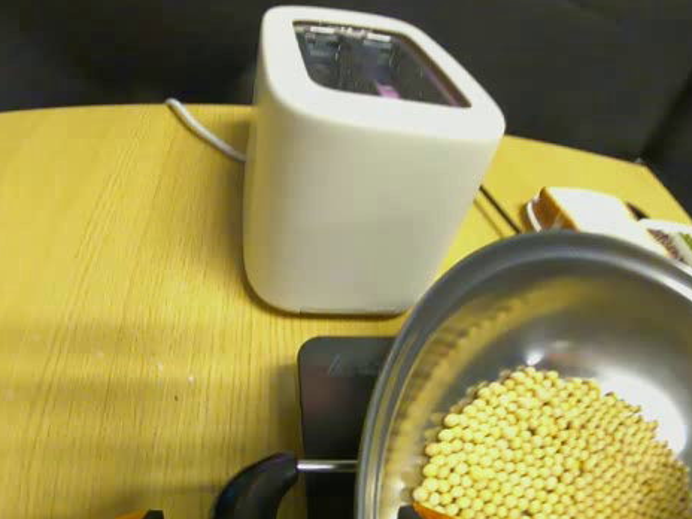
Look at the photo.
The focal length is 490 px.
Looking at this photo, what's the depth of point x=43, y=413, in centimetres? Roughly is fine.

Roughly 22 centimetres from the viewpoint.

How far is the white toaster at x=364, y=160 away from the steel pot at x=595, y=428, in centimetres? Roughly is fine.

roughly 19 centimetres

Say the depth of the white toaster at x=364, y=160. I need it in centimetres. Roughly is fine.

I'd say 21 centimetres.

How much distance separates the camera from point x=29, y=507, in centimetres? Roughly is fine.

Roughly 18 centimetres.

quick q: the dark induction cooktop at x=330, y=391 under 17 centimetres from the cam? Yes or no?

No.

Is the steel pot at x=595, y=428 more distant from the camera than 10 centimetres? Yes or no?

Yes.

